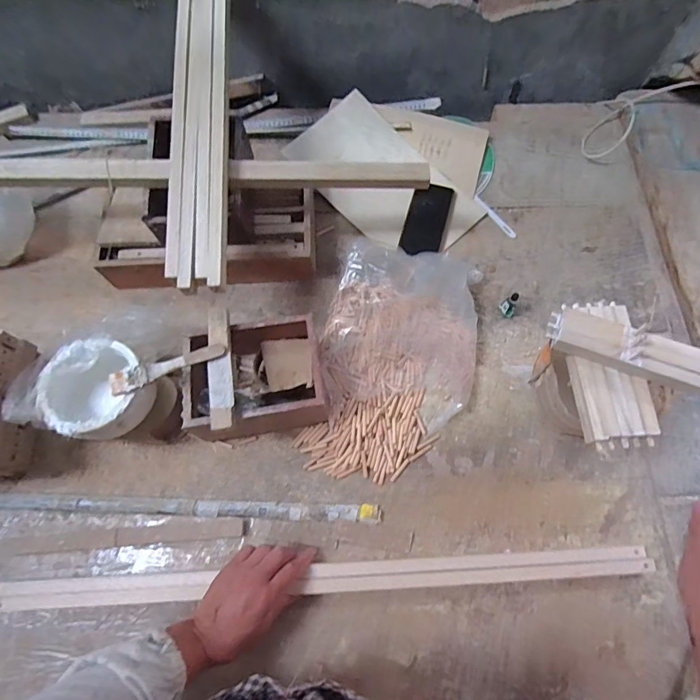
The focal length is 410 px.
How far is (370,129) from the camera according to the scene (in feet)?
2.669

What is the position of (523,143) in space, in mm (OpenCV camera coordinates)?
(354, -411, 827)

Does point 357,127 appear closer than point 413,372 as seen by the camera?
No

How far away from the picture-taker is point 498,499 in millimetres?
551

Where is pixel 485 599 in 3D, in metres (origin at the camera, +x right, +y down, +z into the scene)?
(0.181, 0.332, 0.500)

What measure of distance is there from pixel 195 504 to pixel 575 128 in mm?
987

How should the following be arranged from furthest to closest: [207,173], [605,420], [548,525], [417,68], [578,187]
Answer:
[417,68] → [578,187] → [207,173] → [548,525] → [605,420]

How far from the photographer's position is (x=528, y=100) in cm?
89.3

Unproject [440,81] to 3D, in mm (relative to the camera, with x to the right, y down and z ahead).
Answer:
(195, -554, 884)

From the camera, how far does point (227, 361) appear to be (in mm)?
553

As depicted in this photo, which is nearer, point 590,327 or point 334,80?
point 590,327

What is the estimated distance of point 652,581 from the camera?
0.497m

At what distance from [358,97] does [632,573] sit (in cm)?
92.0

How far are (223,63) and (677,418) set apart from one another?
2.852ft

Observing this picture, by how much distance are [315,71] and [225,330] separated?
1.960 feet

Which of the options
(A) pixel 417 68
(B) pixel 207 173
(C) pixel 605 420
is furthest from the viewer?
(A) pixel 417 68

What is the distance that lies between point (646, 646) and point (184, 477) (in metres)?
0.661

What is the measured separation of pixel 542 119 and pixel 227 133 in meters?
0.637

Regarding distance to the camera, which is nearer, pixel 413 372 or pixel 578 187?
pixel 413 372

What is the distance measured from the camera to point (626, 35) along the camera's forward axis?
781 millimetres

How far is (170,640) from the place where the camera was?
41.1cm

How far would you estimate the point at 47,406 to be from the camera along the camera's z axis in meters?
0.534

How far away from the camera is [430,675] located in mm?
471
